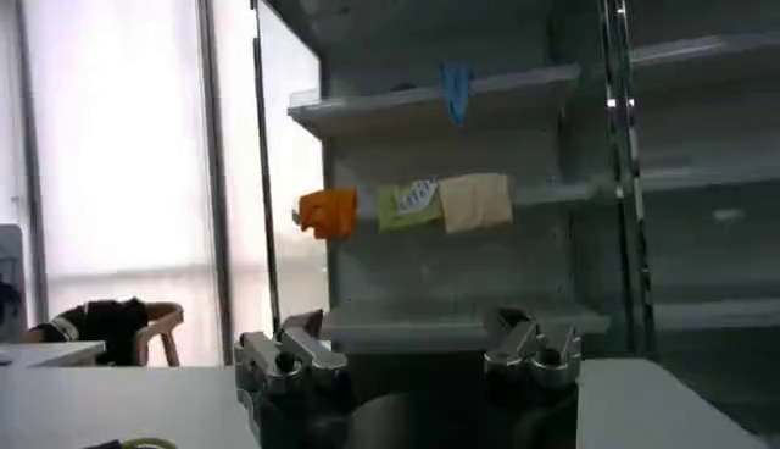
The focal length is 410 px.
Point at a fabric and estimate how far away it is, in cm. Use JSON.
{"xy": [475, 194], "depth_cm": 115.1}
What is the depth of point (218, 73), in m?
2.027
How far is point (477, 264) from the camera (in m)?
1.515
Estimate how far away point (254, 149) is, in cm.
198.5
